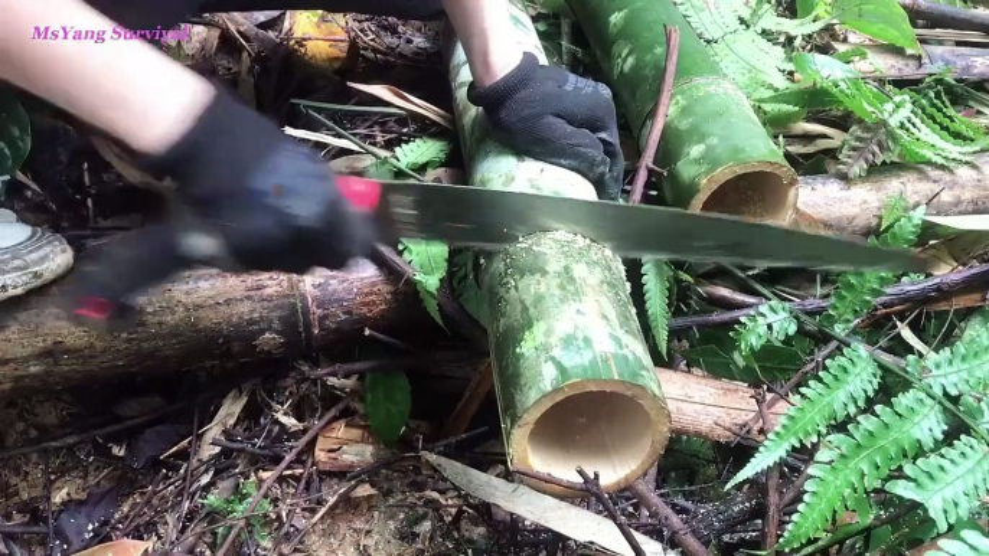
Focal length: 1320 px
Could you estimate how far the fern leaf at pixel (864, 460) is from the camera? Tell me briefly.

Its depth is about 31.5 inches.

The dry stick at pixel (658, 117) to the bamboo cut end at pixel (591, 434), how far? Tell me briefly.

roughly 11.0 inches

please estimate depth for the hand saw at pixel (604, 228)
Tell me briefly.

Roughly 33.9 inches from the viewpoint.

